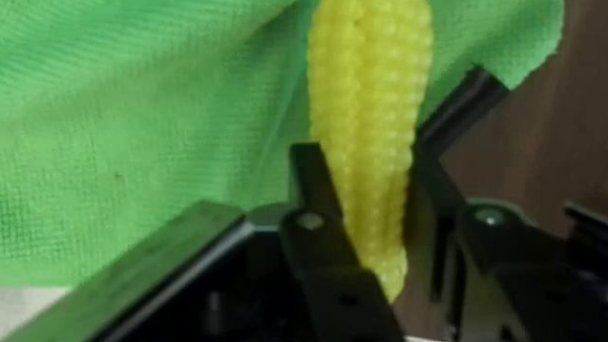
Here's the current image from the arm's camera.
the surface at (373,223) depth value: 6.4 inches.
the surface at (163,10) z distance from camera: 6.1 inches.
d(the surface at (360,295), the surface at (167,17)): 3.3 inches.
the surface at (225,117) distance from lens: 7.2 inches.
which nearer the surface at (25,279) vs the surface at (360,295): The surface at (360,295).
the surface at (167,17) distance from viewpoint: 6.1 inches.
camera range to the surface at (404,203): 6.4 inches.
